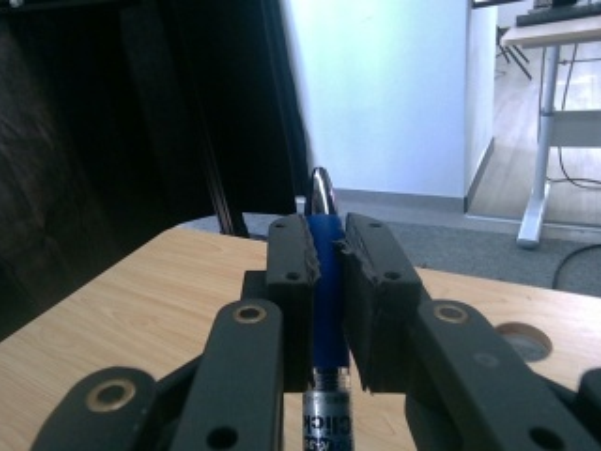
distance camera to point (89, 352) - 459 mm
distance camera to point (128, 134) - 1411 mm
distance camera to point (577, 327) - 380 mm
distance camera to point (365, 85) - 1717 mm
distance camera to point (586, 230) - 1544 mm
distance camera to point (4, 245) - 1094 mm
